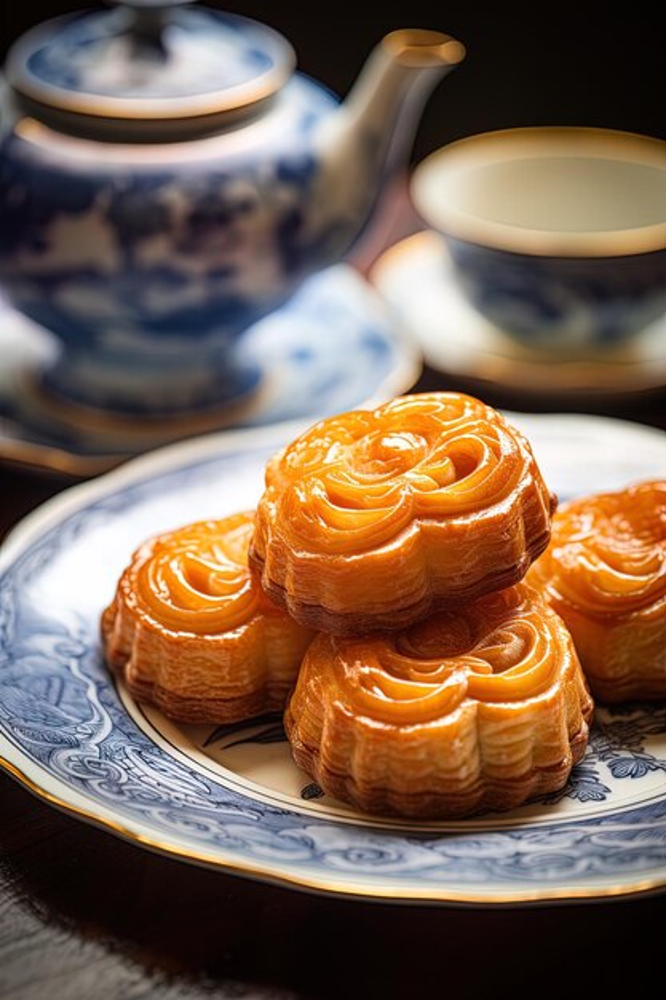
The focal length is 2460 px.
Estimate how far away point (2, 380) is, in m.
0.737
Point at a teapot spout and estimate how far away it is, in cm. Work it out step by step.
Pixel: (372, 134)
Edge pixels: (310, 257), (427, 31)
Apparent size = √((427 − 310)² + (257 − 31)²) = 254 px
Real size ≈ 7.3 cm
Distance from the camera = focal length × real size / apparent size = 2460 × 7.3 / 254 = 70.7 cm
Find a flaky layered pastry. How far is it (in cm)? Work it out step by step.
Pixel: (400, 515)
Edge pixels: (253, 559), (537, 470)
Apparent size = √((537 − 253)² + (559 − 470)²) = 298 px
Real size ≈ 6.3 cm
Distance from the camera = focal length × real size / apparent size = 2460 × 6.3 / 298 = 52.0 cm
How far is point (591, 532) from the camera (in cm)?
56.4
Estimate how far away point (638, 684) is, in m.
0.553
